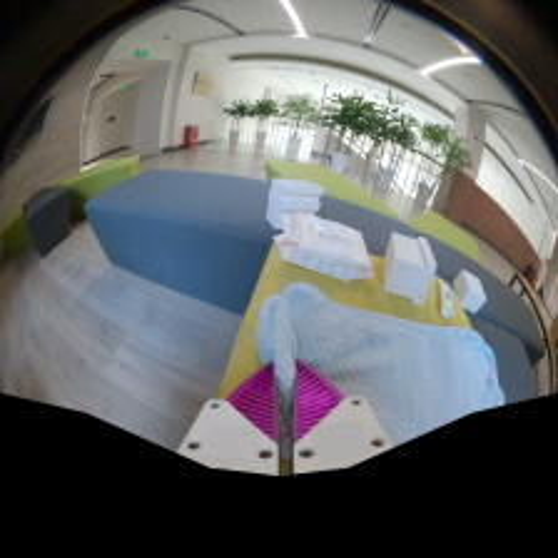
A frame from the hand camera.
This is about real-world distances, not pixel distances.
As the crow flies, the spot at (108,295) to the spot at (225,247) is 62.1 centimeters.
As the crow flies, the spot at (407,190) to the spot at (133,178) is 498.9 centimeters.
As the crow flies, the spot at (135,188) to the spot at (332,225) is 77.3 centimeters.
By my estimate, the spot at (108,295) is 69.7 centimeters from the camera.
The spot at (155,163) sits 290.4 centimeters from the camera.
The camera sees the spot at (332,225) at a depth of 36.9 centimeters.
